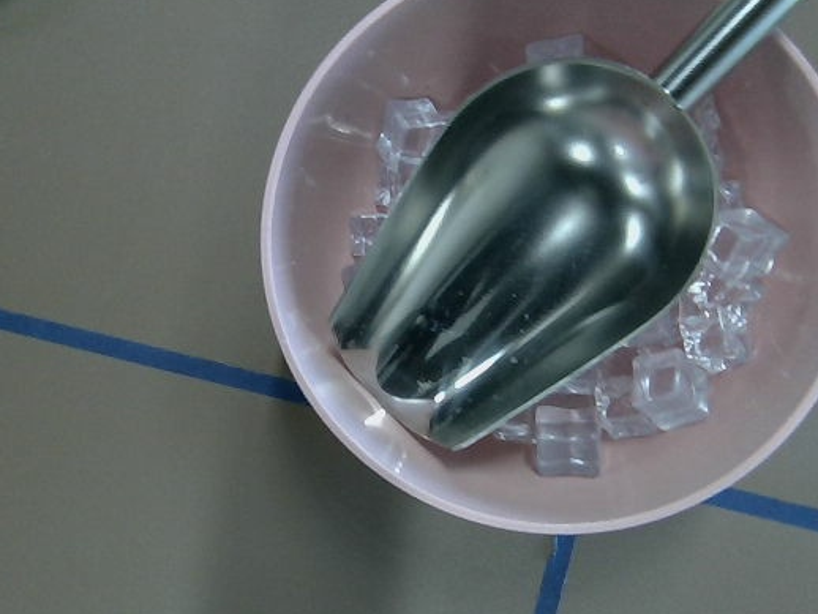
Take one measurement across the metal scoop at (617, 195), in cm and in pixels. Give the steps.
Real size ≈ 9.4 cm
Edges: (475, 96), (702, 254)
Apparent size = √((702 − 475)² + (254 − 96)²) = 277 px
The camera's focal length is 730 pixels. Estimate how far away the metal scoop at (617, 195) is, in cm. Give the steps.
Distance = focal length × real size / apparent size = 730 × 9.4 / 277 = 24.8 cm
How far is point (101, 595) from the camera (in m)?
0.351
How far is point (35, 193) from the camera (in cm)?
36.0
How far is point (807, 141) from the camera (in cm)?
26.2
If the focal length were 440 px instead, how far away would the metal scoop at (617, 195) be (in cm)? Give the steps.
Distance = focal length × real size / apparent size = 440 × 9.4 / 277 = 14.9 cm
